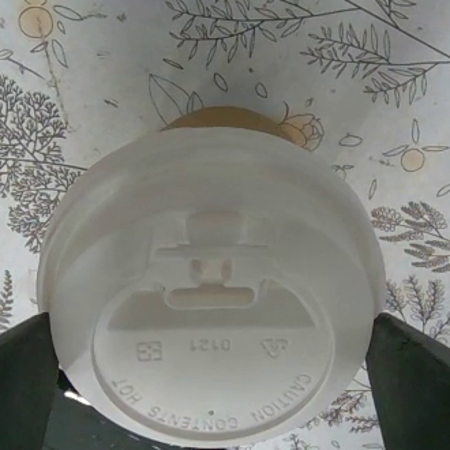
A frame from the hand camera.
Before I do anything, I need to know how wide the lid at pixel column 210, row 285 is.
approximately 8.5cm
